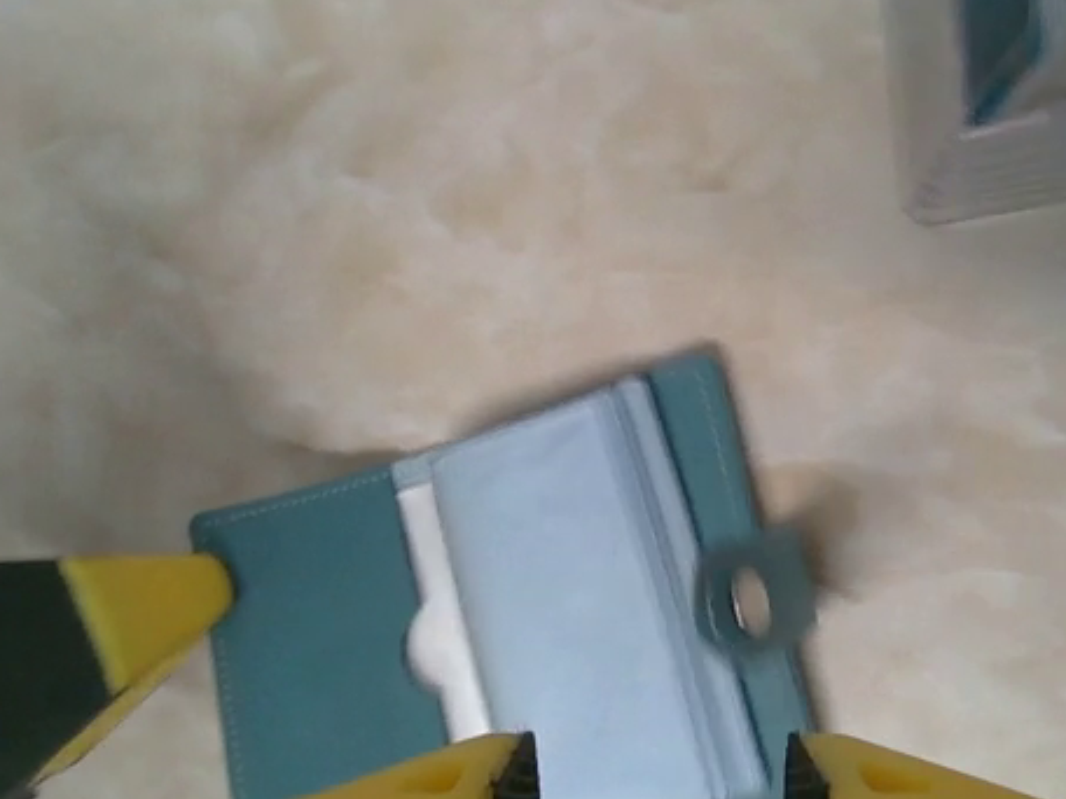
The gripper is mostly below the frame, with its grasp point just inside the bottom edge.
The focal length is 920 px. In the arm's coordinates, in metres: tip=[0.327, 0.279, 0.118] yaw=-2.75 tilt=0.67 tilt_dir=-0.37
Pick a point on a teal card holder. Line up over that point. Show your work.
Teal card holder: at (326, 706)
Spot straight below the gripper: (921, 598)
Gap right in the picture ~ -0.152 m
Gap up in the picture ~ -0.039 m
Picture right, in the arm's axes = (cos(yaw), sin(yaw)) = (cos(-2.75), sin(-2.75)) = (-0.924, -0.382)
Picture up, in the arm's axes = (-sin(yaw), cos(yaw)) = (0.382, -0.924)
Move = gap right * picture right + gap up * picture up = -0.152 * (-0.924, -0.382) + (-0.039) * (0.382, -0.924) = (0.126, 0.094) m
Target = tip + move = (0.327, 0.279) + (0.126, 0.094) = (0.453, 0.373) m
Distance to move = sqrt(0.126**2 + 0.094**2) = 0.157 m
Already lined up (within 0.02 m)? 0.157 >= 0.02, so no
